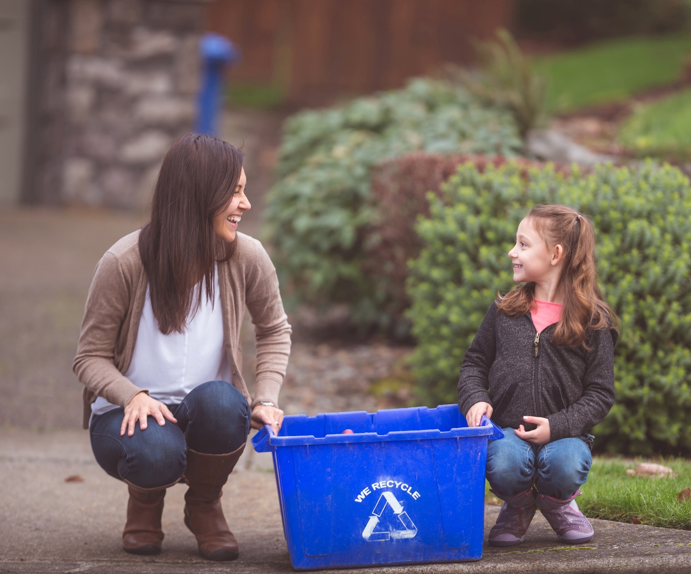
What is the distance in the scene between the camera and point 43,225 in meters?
15.7

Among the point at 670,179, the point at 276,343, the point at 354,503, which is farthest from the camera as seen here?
the point at 670,179

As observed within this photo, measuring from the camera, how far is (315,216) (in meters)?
11.4

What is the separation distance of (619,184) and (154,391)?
3.13 metres

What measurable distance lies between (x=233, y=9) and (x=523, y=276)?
94.5 ft

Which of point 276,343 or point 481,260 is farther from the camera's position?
point 481,260

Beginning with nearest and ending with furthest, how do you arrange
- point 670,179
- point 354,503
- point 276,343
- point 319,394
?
point 354,503, point 276,343, point 670,179, point 319,394

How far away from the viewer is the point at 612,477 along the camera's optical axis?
6.23 m

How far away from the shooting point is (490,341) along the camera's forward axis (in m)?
5.24

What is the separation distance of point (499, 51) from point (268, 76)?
19.7 metres

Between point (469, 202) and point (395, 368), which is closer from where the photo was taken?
point (469, 202)

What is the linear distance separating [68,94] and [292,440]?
1215cm

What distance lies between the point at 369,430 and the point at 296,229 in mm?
6075

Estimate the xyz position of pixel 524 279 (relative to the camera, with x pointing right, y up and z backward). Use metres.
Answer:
(0.56, 0.02, -5.09)

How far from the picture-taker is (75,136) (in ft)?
53.5

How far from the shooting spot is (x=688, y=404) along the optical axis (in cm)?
707

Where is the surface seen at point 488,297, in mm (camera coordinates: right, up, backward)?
(661, -51, -7602)

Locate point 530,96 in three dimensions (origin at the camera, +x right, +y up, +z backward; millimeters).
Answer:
(1514, 1566, -13461)

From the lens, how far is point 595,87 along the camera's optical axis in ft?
75.8

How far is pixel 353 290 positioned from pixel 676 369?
15.8ft

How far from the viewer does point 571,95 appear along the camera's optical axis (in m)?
22.5

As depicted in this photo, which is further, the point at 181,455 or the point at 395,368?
the point at 395,368

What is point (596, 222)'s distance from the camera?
24.2 feet
